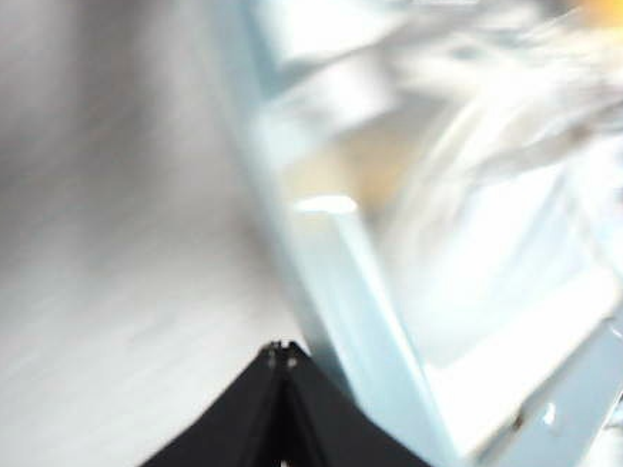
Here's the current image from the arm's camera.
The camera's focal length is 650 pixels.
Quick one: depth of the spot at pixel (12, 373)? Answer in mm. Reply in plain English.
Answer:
Approximately 169 millimetres.
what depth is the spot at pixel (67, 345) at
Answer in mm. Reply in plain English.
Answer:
Estimated at 183 millimetres.
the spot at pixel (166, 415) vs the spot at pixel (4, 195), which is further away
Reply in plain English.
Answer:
The spot at pixel (166, 415) is more distant.
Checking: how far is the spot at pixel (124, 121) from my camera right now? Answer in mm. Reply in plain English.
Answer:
Estimated at 192 millimetres.
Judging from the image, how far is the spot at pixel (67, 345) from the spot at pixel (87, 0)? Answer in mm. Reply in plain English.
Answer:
My estimate is 97 millimetres.
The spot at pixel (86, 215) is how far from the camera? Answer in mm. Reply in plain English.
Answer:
That's 184 millimetres.
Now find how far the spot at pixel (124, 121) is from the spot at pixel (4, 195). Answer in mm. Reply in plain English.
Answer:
roughly 44 millimetres
